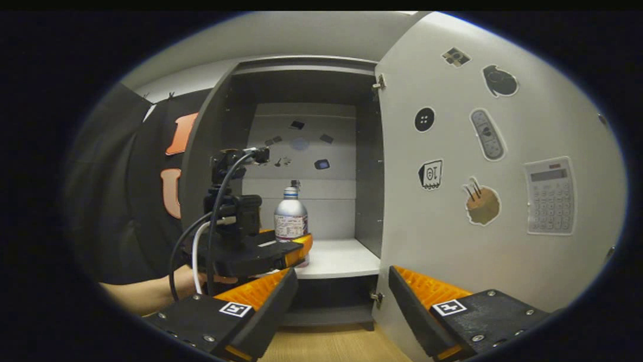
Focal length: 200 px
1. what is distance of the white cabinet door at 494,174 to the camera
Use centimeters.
11 cm
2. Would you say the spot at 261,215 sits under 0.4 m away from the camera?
no
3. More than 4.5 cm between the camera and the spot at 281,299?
yes
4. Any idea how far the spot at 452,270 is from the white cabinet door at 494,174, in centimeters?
12 cm
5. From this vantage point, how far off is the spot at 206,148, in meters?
0.34 m
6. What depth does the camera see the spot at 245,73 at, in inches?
16 in
